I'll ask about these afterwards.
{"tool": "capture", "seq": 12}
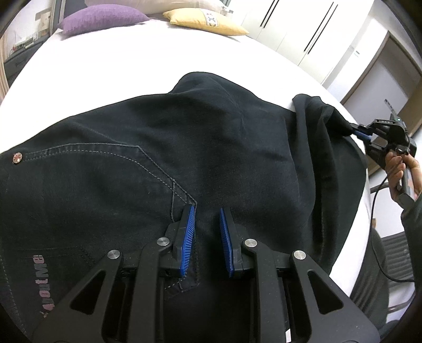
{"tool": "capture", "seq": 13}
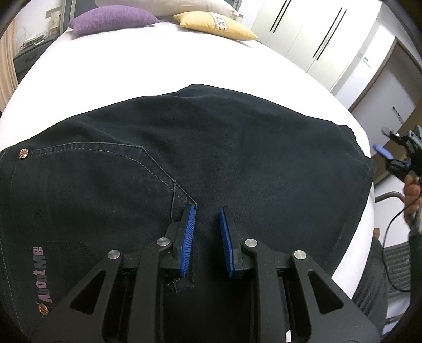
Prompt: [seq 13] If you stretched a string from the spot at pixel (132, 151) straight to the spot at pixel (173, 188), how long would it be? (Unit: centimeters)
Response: Roughly 4.5 centimeters.

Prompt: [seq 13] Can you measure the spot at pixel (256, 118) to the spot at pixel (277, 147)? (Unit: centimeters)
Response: Roughly 4.1 centimeters.

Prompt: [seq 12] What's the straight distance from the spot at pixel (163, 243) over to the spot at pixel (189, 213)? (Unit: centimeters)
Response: Roughly 3.3 centimeters.

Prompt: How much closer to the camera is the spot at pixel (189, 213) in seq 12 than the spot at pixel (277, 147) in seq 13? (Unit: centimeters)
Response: 6.4 centimeters.

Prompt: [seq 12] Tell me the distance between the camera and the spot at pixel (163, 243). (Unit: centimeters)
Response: Roughly 7.3 centimeters.

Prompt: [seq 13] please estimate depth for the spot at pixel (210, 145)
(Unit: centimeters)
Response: Roughly 14.3 centimeters.

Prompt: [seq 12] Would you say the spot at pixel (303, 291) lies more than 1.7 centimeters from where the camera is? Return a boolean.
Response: True

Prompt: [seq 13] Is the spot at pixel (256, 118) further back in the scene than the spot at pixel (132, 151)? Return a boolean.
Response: True

